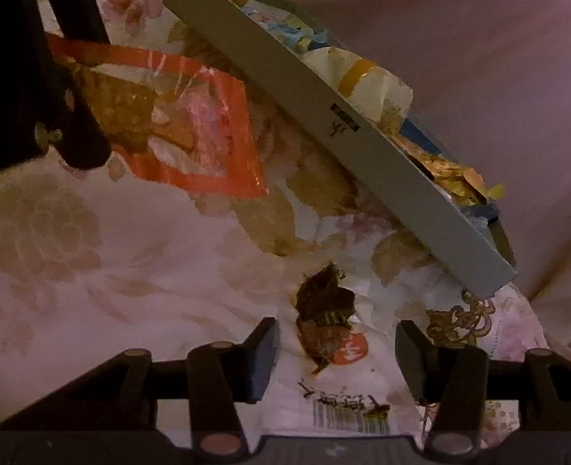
Question: When you look at this picture and think about how far things are from the camera, which would you say is nearer, the spot at [499, 33] or the spot at [161, 145]?
Answer: spot at [161, 145]

Question: How distant is the spot at [210, 328] from the spot at [315, 109]? Report lengths in cm.
Answer: 15.4

Question: In the actual world, the spot at [244, 255] is how far from the spot at [161, 145]? Report lengths in cm.
Answer: 9.7

Question: The spot at [244, 255] is how far from the camera? Report lengths in cm.
Answer: 24.5

Question: Camera distance of the spot at [198, 405]? Report lengths in cm.
Answer: 7.0

Question: Now find how far the spot at [499, 33] is from the spot at [198, 405]. Report lengths in cm.
Answer: 59.1

